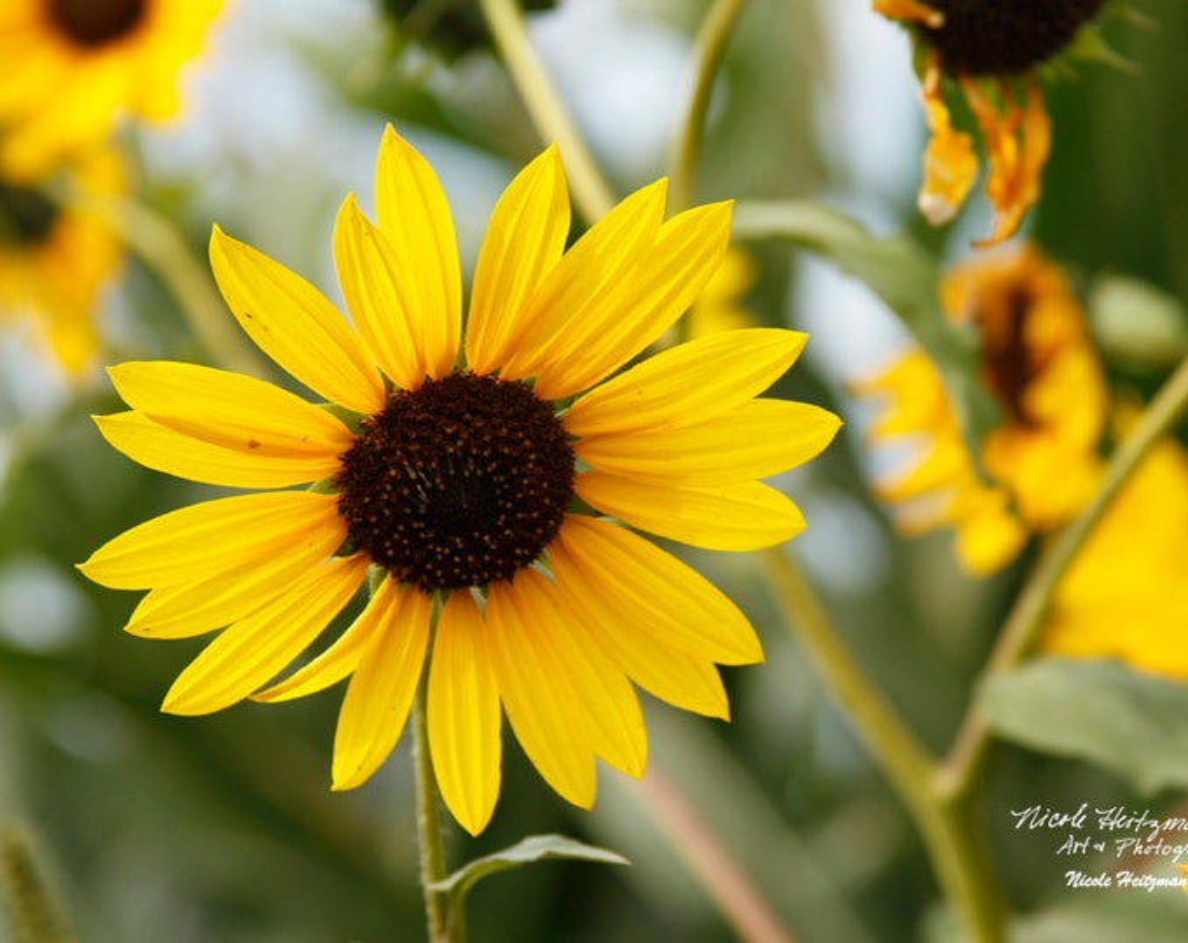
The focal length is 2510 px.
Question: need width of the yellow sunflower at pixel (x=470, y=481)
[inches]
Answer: Roughly 3.9 in.

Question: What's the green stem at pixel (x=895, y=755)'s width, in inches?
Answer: Roughly 0.3 in.

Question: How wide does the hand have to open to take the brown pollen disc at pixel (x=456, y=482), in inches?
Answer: Roughly 1.3 in.

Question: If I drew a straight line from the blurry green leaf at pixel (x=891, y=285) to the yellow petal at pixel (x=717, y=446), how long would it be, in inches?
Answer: Roughly 2.9 in.

